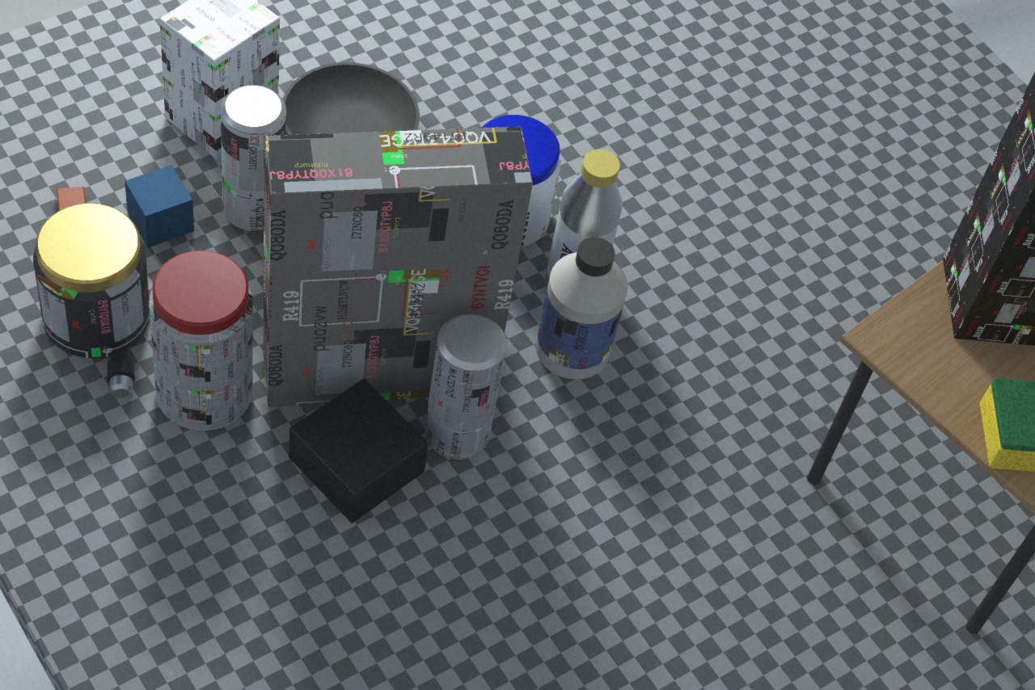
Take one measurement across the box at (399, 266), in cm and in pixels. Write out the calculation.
Physical size ≈ 19.0 cm
Edges: (264, 271), (517, 262)
Size in the image = √((517 - 264)² + (271 - 262)²) = 253 px
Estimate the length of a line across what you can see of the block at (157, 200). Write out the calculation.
Physical size ≈ 5.9 cm
Edges: (148, 173), (171, 238)
Size in the image = √((171 - 148)² + (238 - 173)²) = 69 px
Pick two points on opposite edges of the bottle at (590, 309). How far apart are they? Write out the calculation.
Physical size ≈ 6.2 cm
Edges: (545, 298), (619, 317)
Size in the image = √((619 - 545)² + (317 - 298)²) = 76 px
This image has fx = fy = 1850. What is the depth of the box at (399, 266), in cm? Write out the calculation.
Distance from the camera = focal length × physical size / size in the image = 1850 × 19.0 / 253 = 138.9 cm
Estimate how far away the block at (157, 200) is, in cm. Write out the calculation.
Distance from the camera = focal length × physical size / size in the image = 1850 × 5.9 / 69 = 158.2 cm
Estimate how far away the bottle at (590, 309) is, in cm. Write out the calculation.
Distance from the camera = focal length × physical size / size in the image = 1850 × 6.2 / 76 = 150.9 cm
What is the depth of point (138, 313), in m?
1.49
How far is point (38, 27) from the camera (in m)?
1.71
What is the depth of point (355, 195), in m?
1.30
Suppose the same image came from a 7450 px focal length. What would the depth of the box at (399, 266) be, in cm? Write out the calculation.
Distance from the camera = focal length × physical size / size in the image = 7450 × 19.0 / 253 = 559.5 cm
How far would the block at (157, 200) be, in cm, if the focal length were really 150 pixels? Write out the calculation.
Distance from the camera = focal length × physical size / size in the image = 150 × 5.9 / 69 = 12.8 cm
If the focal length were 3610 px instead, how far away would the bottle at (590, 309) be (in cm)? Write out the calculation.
Distance from the camera = focal length × physical size / size in the image = 3610 × 6.2 / 76 = 294.5 cm
